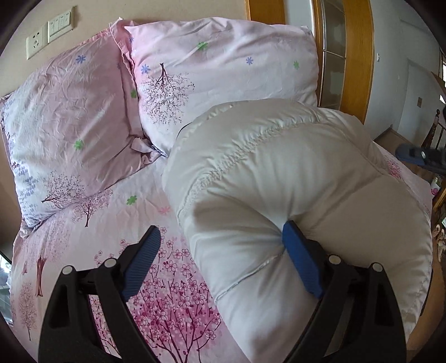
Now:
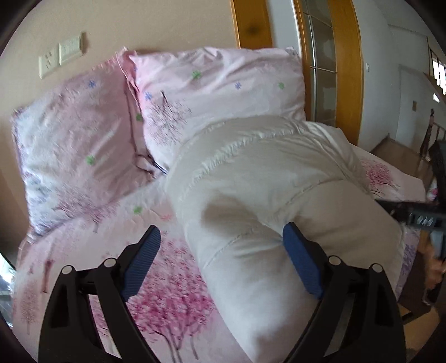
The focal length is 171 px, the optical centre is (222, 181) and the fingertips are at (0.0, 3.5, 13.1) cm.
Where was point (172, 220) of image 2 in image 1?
[172, 214]
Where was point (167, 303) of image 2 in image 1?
[169, 315]
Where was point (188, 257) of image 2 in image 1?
[190, 261]
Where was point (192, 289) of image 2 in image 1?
[197, 300]
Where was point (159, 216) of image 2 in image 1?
[156, 209]
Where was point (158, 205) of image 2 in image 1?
[155, 194]
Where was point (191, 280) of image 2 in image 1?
[195, 289]
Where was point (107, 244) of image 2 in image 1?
[99, 239]
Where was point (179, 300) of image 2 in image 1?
[182, 312]
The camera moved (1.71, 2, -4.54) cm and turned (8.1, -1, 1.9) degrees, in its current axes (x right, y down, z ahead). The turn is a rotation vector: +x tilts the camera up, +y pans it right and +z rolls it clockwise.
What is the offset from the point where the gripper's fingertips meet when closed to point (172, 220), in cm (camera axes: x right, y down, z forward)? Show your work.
Same point in image 1: (172, 214)
Lens distortion: small
Without the rotation = (172, 214) rotated by (-8.1, 1, -1.9) degrees = (175, 241)
Disparity in y = 241 − 220 = 21 px
Pixels from centre = 241 − 181 = 60 px
Depth = (focal length × move down − pixels from centre × move ahead) ÷ disparity = (171 × 2 − 60 × (-4.54)) ÷ 21 = (342 − (-272.4)) ÷ 21 = 614.4 ÷ 21 = 29.3 cm
Right of the camera ≈ -8.9 cm
Down from the camera ≈ 6.9 cm
Offset = (right, down, depth) − fingertips = (-8.9, 6.9, 29.3) − (0.0, 3.5, 13.1) = (-8.9, 3.4, 16.2) cm
Between the fingers? no
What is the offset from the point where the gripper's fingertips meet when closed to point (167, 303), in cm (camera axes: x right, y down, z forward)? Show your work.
Same point in image 1: (169, 315)
Lens distortion: too large to triangulate
Depth ≈ 16.8 cm
Right of the camera ≈ -6.9 cm
Down from the camera ≈ 15.4 cm
Offset = (right, down, depth) − fingertips = (-6.9, 15.4, 16.8) − (0.0, 3.5, 13.1) = (-6.9, 11.9, 3.7) cm
Between the fingers? no
